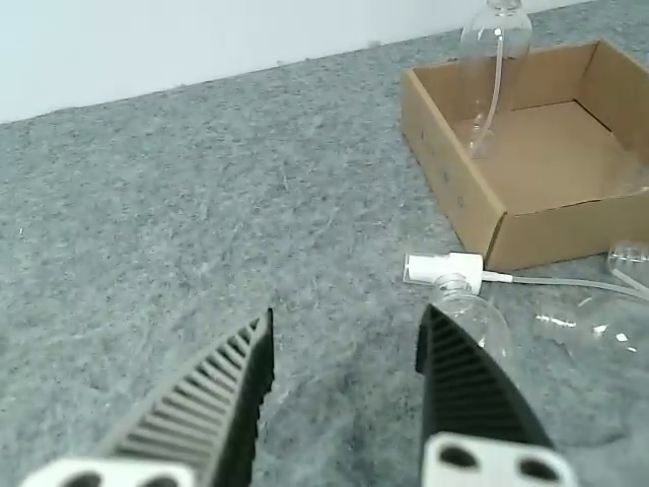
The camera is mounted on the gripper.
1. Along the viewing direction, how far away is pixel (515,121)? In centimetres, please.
34.5
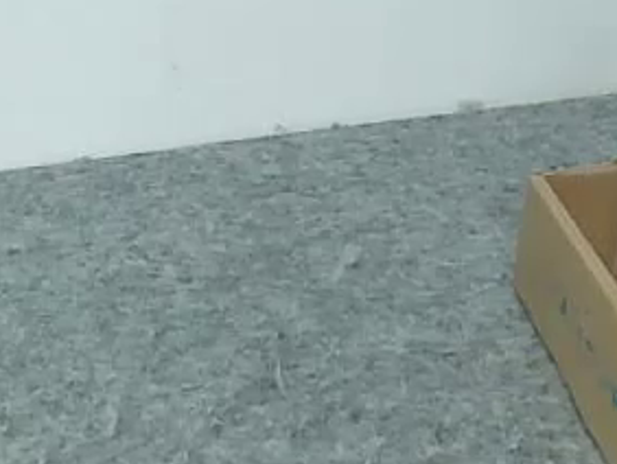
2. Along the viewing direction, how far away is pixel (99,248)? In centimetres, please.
51.7
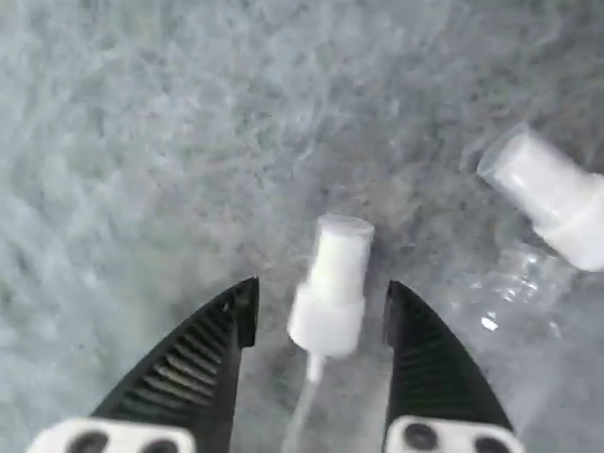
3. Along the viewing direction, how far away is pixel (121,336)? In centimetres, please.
18.9
